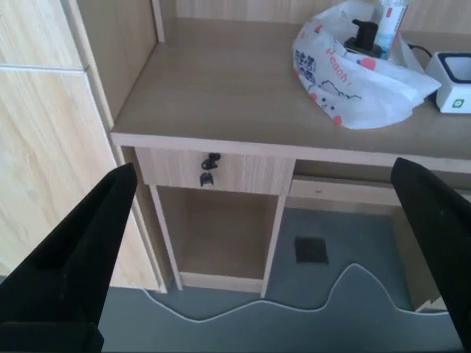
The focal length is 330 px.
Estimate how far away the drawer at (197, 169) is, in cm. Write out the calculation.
Real span ~ 26.4 cm
Edges: (140, 165), (291, 177)
Apparent span = sqrt((291 - 140)**2 + (177 - 165)**2) = 151 px
Distance from the camera = focal length * real span / apparent span = 330 * 26.4 / 151 = 57.7 cm
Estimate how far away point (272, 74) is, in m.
0.620
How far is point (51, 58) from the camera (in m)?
0.423
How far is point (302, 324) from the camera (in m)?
0.927
